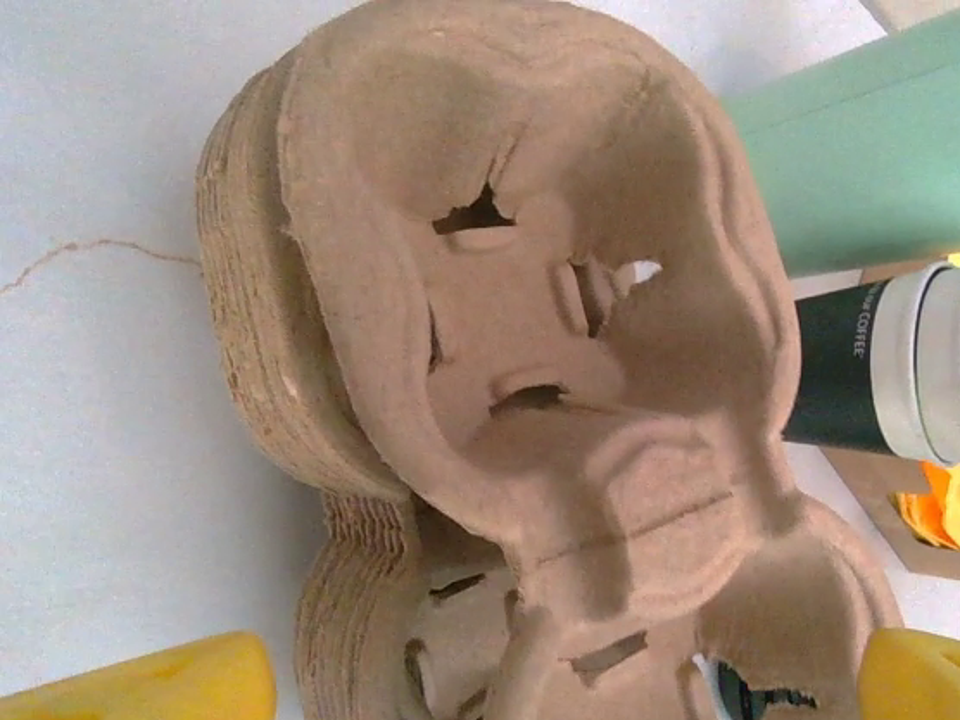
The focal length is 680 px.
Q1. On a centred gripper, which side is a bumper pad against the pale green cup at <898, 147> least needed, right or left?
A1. Left.

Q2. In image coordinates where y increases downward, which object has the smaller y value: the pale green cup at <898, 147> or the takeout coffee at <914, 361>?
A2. The pale green cup.

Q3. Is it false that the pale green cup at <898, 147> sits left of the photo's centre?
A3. Yes.

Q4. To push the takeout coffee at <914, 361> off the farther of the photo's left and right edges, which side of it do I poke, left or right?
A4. Right.

